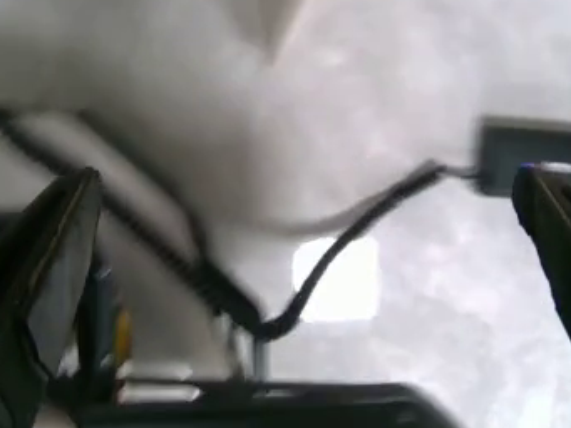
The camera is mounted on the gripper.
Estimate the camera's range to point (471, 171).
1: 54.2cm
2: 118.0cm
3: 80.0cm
3: 80.0cm
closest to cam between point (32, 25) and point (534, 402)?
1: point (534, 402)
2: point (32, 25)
2: point (32, 25)
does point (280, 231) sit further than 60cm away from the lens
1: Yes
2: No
1: Yes
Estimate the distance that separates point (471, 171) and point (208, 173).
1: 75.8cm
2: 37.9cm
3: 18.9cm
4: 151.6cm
2: 37.9cm
